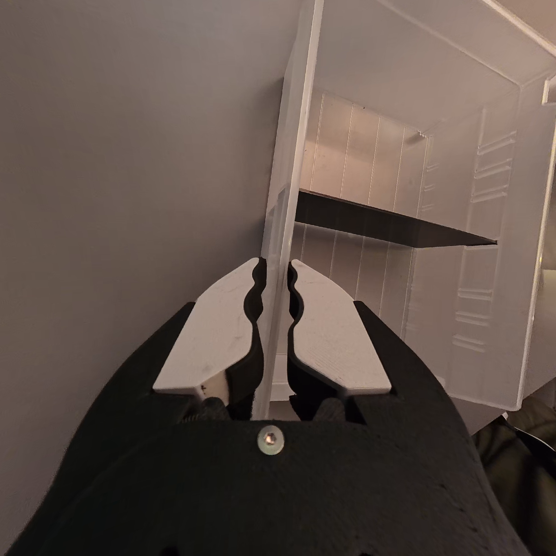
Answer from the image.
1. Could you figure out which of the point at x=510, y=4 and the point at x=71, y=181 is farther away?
The point at x=510, y=4
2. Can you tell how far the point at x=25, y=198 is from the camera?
16.4 centimetres
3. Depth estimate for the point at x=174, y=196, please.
19.3 centimetres
